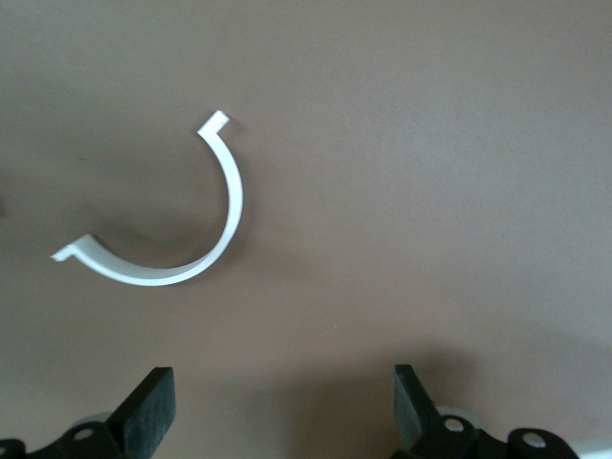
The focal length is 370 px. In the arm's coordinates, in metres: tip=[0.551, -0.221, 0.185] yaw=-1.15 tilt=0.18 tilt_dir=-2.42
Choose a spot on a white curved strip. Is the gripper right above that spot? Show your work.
White curved strip: at (86, 249)
Where the gripper would land: (286, 245)
Offset right in the picture ≈ -0.177 m
Offset up in the picture ≈ 0.009 m
Picture right, in the arm's axes = (cos(yaw), sin(yaw)) = (cos(-1.15), sin(-1.15)) = (0.408, -0.913)
Picture up, in the arm's axes = (-sin(yaw), cos(yaw)) = (0.913, 0.408)
Move = offset right × picture right + offset up × picture up = -0.177 × (0.408, -0.913) + 0.009 × (0.913, 0.408) = (-0.064, 0.165) m
New position = tip + move = (0.551, -0.221) + (-0.064, 0.165) = (0.487, -0.056) m
Length of the move = √((-0.064)² + 0.165²) = 0.177 m
Lined up (within 0.02 m)? 0.177 ≥ 0.02, so no
